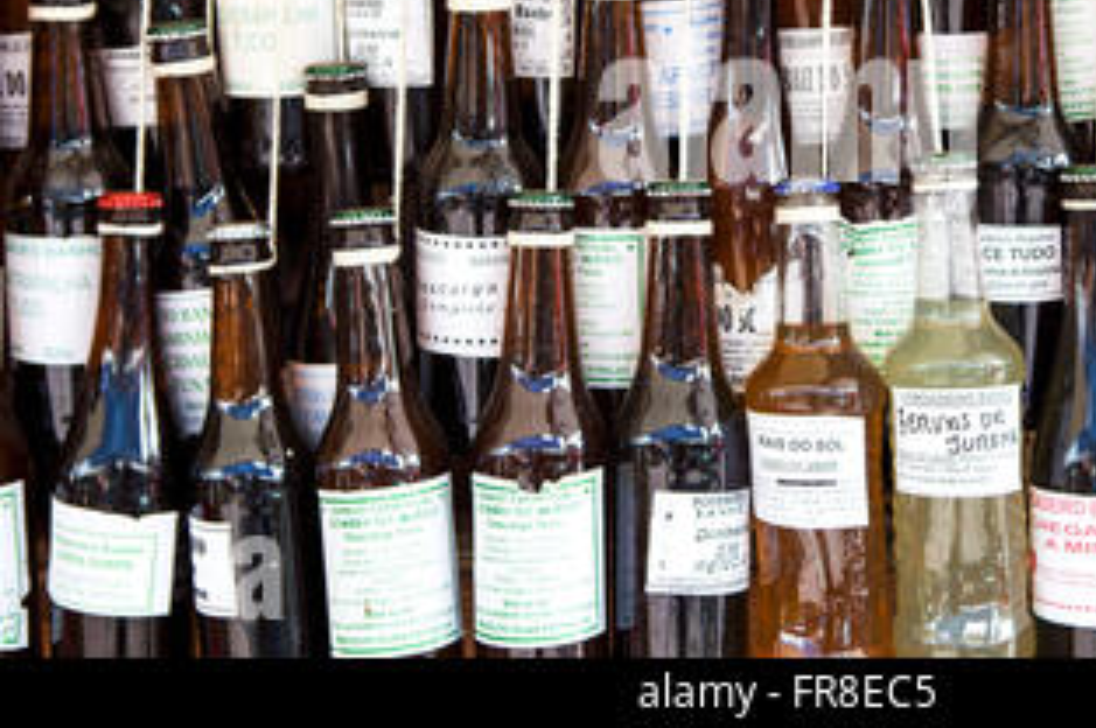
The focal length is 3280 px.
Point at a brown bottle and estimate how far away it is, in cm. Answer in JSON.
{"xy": [540, 460], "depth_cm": 143.9}
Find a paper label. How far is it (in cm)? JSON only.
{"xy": [540, 561], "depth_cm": 143.0}
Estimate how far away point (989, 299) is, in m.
1.510
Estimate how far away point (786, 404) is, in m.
1.446
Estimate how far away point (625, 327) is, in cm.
149.7
